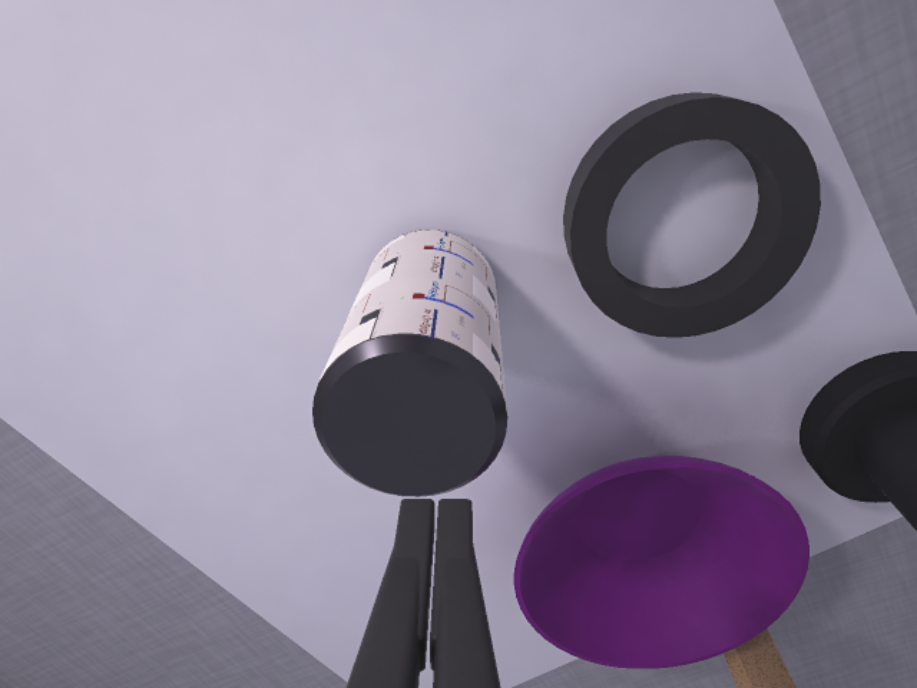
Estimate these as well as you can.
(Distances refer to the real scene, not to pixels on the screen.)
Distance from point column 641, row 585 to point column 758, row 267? About 22.1 centimetres
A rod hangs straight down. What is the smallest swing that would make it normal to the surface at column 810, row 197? About 0°
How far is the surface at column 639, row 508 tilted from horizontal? About 0°
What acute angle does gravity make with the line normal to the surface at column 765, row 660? About 90°
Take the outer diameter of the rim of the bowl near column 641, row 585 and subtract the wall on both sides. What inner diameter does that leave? About 15.3 centimetres
